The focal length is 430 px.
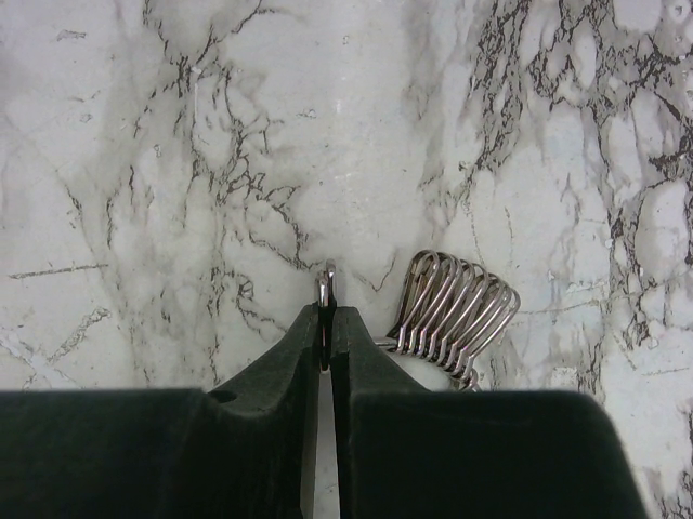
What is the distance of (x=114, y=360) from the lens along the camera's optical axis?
5.81 inches

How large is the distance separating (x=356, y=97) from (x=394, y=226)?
4.9 cm

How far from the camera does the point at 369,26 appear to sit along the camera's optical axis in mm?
157

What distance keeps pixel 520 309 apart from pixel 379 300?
0.178 feet

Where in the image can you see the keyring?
(325, 284)

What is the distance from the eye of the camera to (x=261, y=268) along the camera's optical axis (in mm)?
153

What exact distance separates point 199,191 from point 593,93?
15.5 centimetres

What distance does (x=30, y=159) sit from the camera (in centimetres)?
14.6

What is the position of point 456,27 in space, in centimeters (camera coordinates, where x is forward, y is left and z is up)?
(16.1, -4.1, 8.9)

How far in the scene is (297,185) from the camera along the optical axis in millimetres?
154

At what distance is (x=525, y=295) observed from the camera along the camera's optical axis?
0.161 meters

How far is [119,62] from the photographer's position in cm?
14.9

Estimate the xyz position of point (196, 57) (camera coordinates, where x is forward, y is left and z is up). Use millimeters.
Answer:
(152, 55, 73)

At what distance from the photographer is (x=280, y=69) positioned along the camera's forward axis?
154 mm

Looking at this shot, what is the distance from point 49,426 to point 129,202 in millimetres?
133
